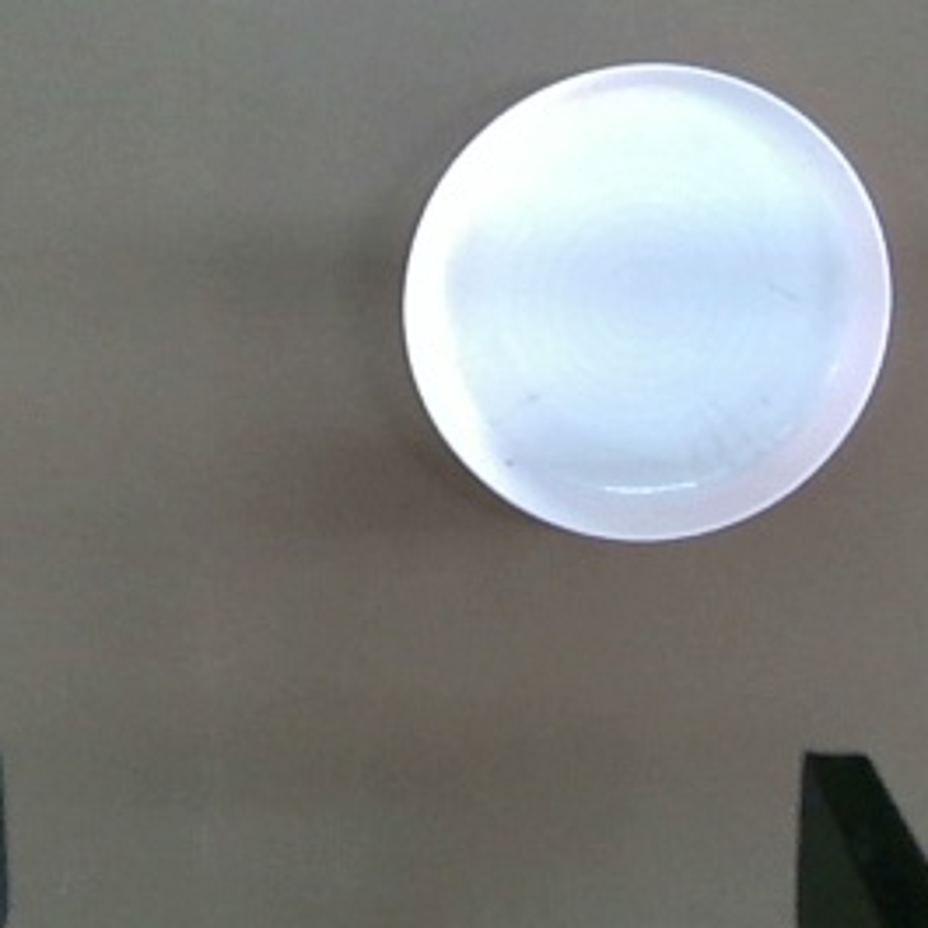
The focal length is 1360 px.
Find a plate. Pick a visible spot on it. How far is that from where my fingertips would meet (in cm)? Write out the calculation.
Where the fingertips would meet: pixel (413, 782), depth ≈ 16.4 cm
Plate: pixel (646, 299), depth ≈ 53.2 cm
Forward = object depth − fingertip depth = 53.2 − 16.4 = 36.8 cm
Right of the fingertips ≈ 6.7 cm
Down from the fingertips ≈ -5.6 cm
Distance = √(forward² + right² + down²) = √(36.8² + 6.7² + (-5.6)²) = 37.8 cm
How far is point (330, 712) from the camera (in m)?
0.566
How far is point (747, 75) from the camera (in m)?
0.519
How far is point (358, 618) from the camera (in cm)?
55.8
